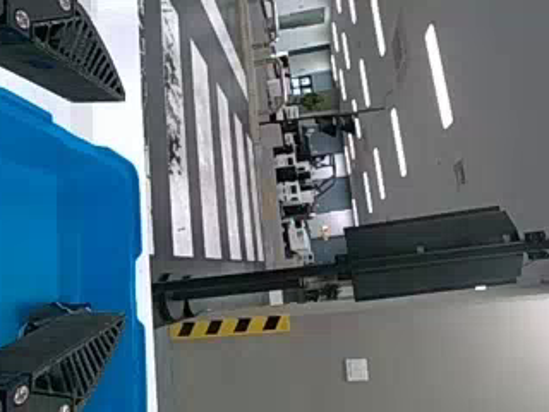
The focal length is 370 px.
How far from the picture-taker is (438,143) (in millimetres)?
4815

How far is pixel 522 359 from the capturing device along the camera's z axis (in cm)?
212.3

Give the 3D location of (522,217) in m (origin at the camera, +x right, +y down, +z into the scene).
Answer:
(2.048, 0.092, 3.136)

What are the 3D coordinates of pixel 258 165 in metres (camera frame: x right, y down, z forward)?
(-0.319, -0.768, 7.089)

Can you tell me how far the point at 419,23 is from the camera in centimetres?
484.5

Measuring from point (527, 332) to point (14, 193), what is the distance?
2550mm

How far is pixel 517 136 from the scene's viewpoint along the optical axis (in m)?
3.058

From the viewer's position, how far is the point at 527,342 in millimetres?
2131

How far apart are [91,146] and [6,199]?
0.099 m

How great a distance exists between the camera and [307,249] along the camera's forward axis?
897.2 centimetres

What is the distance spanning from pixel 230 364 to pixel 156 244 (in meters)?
0.903

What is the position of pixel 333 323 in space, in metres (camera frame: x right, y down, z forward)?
(0.359, 0.719, 2.292)

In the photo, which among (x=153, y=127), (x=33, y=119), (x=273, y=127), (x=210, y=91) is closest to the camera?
(x=33, y=119)

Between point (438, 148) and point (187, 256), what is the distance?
355.9 cm

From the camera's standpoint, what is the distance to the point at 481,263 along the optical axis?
5.321 feet

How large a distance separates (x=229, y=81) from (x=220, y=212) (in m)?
2.270

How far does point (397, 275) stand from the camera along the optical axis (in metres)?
1.658

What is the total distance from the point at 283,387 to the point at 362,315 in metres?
0.656

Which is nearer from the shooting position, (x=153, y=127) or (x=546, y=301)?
(x=546, y=301)

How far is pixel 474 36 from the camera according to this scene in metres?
3.514

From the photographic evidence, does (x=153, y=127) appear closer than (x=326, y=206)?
Yes

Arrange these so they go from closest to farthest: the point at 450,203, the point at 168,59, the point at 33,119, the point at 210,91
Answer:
1. the point at 33,119
2. the point at 168,59
3. the point at 210,91
4. the point at 450,203

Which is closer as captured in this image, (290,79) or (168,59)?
(168,59)
